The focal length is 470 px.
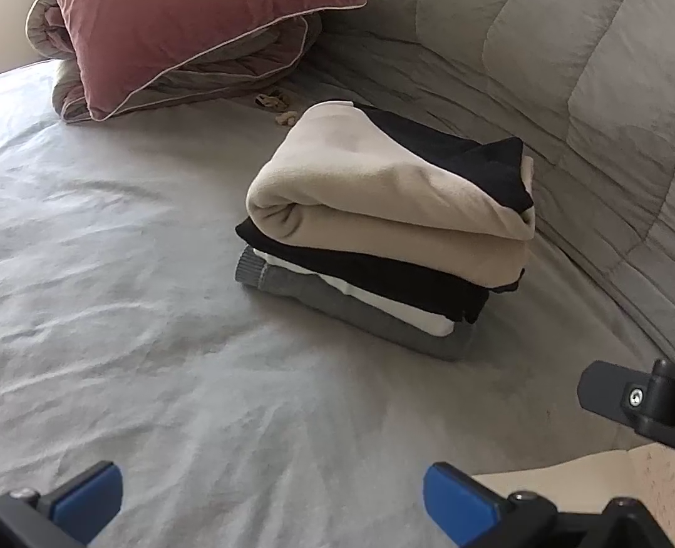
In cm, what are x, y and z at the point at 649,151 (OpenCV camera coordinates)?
(31.8, -13.8, 38.9)

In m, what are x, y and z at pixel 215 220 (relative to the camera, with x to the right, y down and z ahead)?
(-0.120, -0.055, 0.456)

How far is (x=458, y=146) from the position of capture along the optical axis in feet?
1.148

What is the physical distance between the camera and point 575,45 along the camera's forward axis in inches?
17.36

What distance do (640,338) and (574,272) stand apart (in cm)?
10.2

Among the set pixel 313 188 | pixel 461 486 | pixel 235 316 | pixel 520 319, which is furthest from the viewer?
pixel 520 319

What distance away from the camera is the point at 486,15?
523 millimetres

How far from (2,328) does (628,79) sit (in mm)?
641

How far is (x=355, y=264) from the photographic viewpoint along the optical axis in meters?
0.321

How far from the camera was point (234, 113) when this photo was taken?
714mm

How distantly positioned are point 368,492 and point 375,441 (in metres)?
0.038

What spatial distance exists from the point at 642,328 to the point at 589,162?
0.190 meters

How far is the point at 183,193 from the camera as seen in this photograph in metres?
0.491

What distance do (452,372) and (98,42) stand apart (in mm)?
587

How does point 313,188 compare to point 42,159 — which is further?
point 42,159

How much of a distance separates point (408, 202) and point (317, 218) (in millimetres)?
66

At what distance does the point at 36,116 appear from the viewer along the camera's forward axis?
0.697 metres

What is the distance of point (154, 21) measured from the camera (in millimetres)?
510

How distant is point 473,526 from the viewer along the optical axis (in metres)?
0.101

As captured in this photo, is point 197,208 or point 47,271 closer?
point 47,271

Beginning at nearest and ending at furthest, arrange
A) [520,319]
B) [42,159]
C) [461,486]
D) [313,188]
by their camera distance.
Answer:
[461,486]
[313,188]
[520,319]
[42,159]

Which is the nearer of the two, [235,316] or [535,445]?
[535,445]

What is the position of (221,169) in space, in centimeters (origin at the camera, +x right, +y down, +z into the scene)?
(-13.5, -13.0, 54.7)
